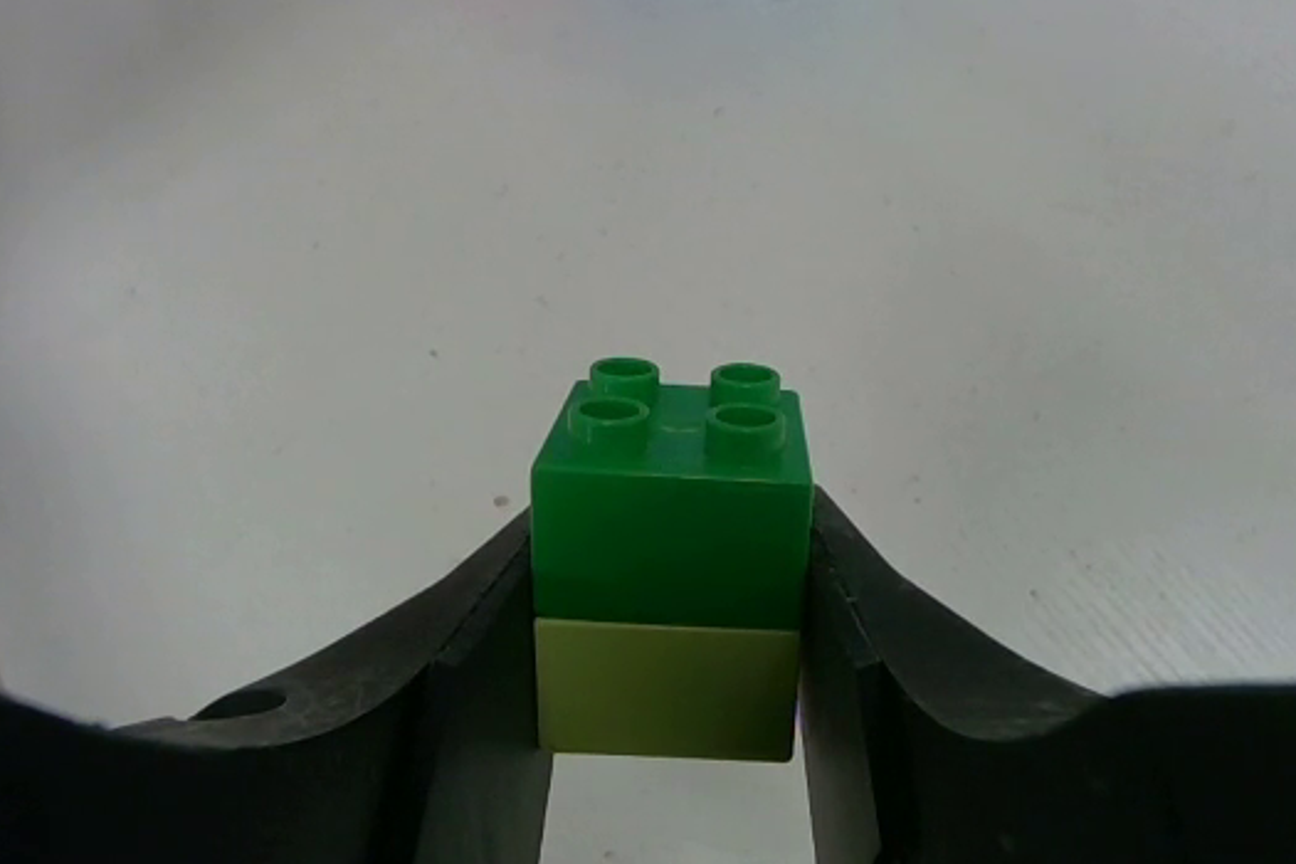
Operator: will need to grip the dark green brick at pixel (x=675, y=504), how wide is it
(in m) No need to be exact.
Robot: 0.03 m
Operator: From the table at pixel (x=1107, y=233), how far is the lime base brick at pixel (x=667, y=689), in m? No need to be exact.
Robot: 0.27 m
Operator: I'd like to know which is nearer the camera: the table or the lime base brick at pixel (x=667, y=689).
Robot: The lime base brick
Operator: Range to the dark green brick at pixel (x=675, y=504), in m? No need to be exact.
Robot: 0.11 m
